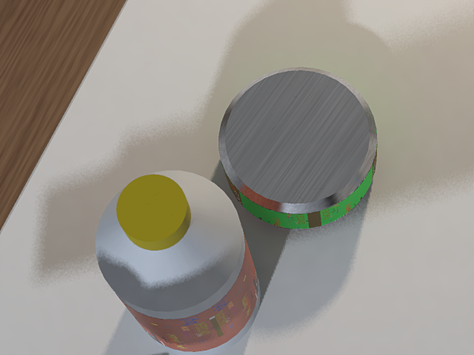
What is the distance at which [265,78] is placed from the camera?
2.002 ft

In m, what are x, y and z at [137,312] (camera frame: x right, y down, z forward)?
(-0.046, 0.063, 0.519)

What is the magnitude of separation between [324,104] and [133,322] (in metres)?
0.16

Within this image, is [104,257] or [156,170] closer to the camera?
[104,257]

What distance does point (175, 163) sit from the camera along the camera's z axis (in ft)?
2.09

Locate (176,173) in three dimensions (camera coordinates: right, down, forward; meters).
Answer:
(-0.028, -0.002, 0.519)

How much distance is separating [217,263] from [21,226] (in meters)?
0.18

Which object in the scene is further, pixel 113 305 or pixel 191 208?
pixel 113 305

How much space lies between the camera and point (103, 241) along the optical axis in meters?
0.51

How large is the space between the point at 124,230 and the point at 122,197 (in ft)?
0.05

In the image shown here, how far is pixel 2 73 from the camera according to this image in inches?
63.43

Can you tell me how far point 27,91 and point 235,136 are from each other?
104.5 cm

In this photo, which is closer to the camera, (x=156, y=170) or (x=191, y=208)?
(x=191, y=208)

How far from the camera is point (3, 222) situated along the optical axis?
153.0cm

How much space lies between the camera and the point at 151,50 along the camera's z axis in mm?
663

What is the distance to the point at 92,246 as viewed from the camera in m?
0.62

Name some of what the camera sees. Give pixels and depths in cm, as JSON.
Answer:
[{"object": "can", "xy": [298, 147], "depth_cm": 59.4}]

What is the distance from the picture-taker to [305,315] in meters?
0.60
